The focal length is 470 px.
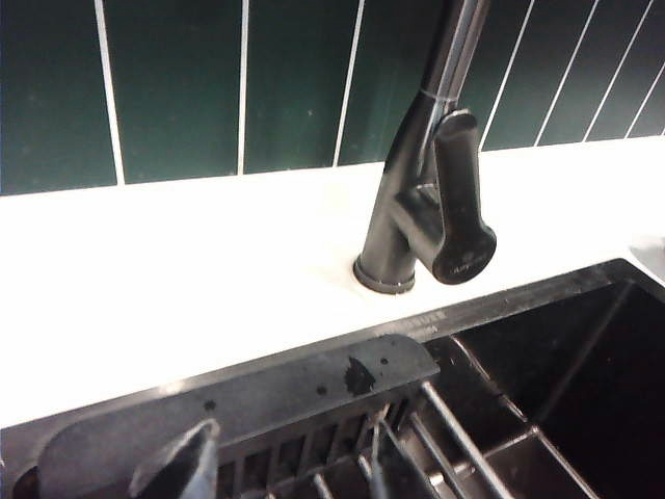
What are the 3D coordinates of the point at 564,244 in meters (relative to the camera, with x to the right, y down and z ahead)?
(0.210, -0.006, 0.445)

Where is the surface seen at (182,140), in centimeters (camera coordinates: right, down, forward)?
(-10.4, -7.2, 30.9)

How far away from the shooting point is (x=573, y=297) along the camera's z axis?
15.01 inches

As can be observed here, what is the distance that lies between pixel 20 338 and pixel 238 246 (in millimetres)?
150

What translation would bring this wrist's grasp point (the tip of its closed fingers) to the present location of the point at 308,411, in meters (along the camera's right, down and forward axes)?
(-0.009, 0.048, 0.159)

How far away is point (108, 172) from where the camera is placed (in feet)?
0.984

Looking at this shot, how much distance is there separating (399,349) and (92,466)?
17.5 cm

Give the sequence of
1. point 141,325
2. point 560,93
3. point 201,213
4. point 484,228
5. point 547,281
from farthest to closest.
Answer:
point 560,93, point 547,281, point 201,213, point 141,325, point 484,228

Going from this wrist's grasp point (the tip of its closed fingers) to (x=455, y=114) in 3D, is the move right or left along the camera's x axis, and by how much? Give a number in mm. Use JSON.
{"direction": "right", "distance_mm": 60}

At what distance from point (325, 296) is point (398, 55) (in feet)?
0.602

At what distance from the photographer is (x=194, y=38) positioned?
276mm

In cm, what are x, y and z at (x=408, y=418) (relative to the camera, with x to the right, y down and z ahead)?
(4.4, 10.9, 30.8)

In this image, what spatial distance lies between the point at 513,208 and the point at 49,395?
16.67 inches

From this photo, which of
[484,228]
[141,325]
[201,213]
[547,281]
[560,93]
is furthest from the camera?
[560,93]

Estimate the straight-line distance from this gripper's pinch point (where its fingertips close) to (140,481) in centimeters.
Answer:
16.4

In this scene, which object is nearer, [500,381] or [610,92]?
[500,381]

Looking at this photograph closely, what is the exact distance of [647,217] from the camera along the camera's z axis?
0.518 m

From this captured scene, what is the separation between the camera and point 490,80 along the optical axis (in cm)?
40.1

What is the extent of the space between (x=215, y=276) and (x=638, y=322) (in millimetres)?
358

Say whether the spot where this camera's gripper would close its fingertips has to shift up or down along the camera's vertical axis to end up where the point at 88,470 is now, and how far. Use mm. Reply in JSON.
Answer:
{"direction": "down", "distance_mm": 60}

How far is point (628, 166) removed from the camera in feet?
1.833

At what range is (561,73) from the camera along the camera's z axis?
1.424 feet

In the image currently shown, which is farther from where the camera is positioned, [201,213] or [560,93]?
[560,93]

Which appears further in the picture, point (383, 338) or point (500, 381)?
point (500, 381)

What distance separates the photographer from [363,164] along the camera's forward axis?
392 mm

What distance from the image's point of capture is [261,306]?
1.060 ft

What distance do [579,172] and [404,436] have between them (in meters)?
0.362
